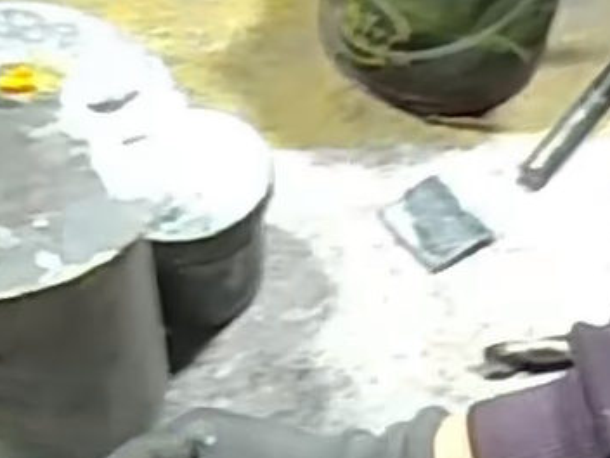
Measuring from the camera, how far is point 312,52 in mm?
818

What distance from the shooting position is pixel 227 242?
63.1cm

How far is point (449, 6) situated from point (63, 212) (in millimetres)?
333

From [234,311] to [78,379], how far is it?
14.0 cm

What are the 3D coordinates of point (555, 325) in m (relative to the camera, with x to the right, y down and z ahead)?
(0.146, 0.056, 0.699)

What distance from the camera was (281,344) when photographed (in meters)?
0.694

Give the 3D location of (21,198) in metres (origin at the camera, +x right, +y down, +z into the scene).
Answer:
(-0.111, -0.012, 0.485)

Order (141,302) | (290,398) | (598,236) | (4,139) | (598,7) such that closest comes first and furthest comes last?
(4,139), (141,302), (290,398), (598,236), (598,7)

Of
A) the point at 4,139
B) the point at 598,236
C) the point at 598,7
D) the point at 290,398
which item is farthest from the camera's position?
the point at 598,7

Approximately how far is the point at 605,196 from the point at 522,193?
52 mm

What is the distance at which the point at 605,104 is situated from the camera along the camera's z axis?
795 mm

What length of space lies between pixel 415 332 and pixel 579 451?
1.145 feet

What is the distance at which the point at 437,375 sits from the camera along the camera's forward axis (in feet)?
2.249

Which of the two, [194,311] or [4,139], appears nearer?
[4,139]

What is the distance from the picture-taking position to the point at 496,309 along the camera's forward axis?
2.333 feet

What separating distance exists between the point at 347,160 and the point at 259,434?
392mm

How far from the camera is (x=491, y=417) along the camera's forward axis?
0.380 m

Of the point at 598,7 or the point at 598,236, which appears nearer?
the point at 598,236

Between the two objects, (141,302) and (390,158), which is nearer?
(141,302)

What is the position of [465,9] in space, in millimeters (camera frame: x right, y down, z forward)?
(97, -131, 737)

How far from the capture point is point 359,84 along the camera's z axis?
31.51 inches

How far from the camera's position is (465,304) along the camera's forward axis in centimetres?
71.5

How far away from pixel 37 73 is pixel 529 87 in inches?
15.38
